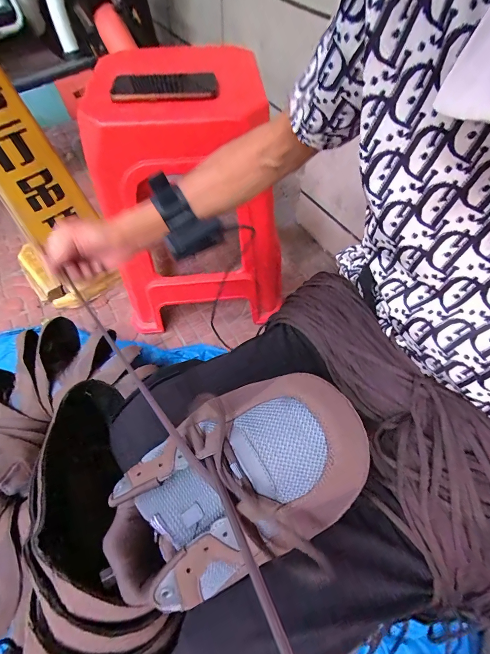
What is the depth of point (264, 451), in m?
0.193
